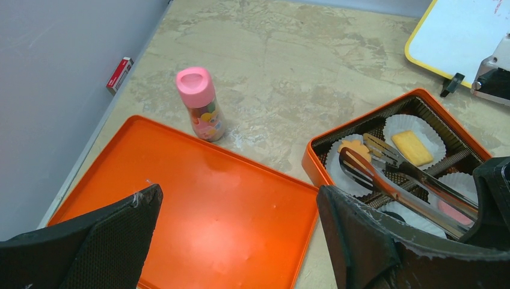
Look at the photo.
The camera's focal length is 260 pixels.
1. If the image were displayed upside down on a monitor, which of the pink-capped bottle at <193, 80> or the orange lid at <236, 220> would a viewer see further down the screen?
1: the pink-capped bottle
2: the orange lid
1
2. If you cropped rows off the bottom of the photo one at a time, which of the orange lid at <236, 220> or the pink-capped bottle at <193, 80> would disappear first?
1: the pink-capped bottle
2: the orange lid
2
